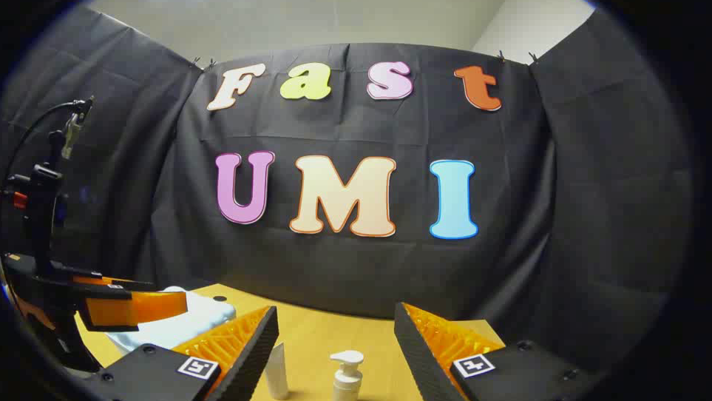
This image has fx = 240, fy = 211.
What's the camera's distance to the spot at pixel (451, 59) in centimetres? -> 92.0 cm
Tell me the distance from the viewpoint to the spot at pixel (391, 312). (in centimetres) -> 76.5 cm
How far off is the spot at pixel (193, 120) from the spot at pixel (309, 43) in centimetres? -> 101.8 cm
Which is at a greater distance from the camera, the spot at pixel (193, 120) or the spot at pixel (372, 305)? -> The spot at pixel (193, 120)
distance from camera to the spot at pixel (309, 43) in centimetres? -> 130.6 cm
